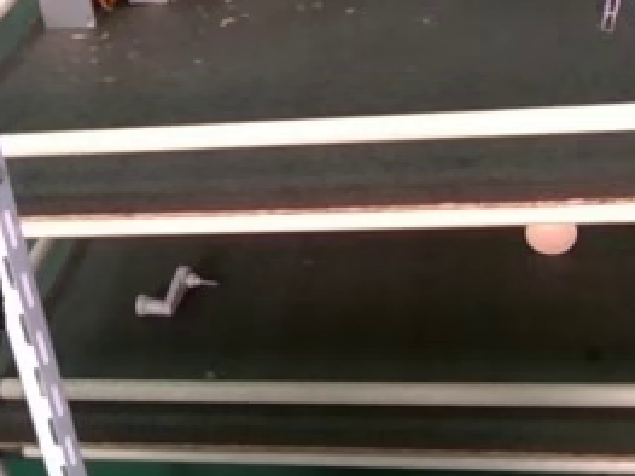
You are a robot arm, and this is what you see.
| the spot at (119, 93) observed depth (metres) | 1.40 |
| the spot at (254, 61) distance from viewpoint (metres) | 1.44 |
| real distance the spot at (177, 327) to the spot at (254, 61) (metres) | 0.43 |
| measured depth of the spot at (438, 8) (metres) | 1.52 |
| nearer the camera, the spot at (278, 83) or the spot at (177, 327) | spot at (278, 83) |
